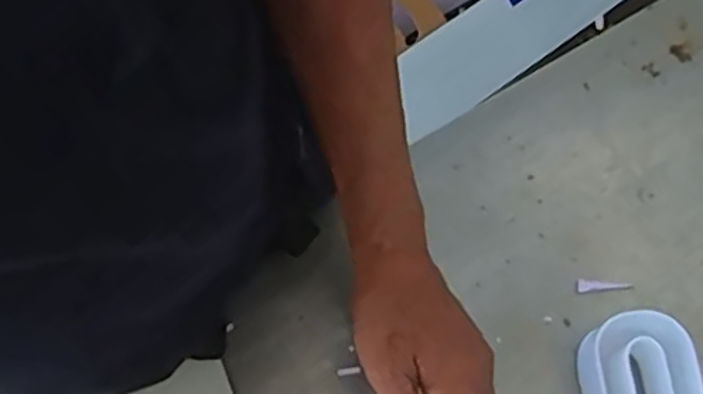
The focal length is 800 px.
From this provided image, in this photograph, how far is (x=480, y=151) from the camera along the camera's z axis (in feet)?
1.943

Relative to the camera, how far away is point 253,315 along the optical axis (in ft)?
1.820

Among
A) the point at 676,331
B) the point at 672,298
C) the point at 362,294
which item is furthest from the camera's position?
the point at 672,298

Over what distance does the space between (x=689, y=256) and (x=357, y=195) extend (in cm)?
27.3

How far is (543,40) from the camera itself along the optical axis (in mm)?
1514

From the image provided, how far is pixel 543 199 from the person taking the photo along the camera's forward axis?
57.7cm

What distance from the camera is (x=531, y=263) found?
1.833 ft

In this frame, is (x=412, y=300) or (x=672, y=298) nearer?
(x=412, y=300)

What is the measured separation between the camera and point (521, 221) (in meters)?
0.571

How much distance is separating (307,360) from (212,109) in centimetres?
23.3

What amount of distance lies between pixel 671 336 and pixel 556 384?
8.0 cm

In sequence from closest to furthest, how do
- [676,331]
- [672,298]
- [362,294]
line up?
1. [362,294]
2. [676,331]
3. [672,298]

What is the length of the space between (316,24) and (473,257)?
0.223m

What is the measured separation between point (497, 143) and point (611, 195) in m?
0.091

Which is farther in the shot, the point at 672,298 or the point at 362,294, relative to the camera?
the point at 672,298

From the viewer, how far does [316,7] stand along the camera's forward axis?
40.8cm

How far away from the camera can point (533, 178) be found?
583mm

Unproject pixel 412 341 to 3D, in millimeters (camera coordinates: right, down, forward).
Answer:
(32, 77, 421)

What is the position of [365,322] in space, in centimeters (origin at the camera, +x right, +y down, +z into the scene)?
(0.8, 6.8, 42.6)

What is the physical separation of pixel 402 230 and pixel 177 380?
197 millimetres

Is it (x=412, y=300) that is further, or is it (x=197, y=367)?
(x=197, y=367)

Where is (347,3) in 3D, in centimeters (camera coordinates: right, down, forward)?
(-0.2, -9.6, 40.7)

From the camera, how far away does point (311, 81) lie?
42.1 cm
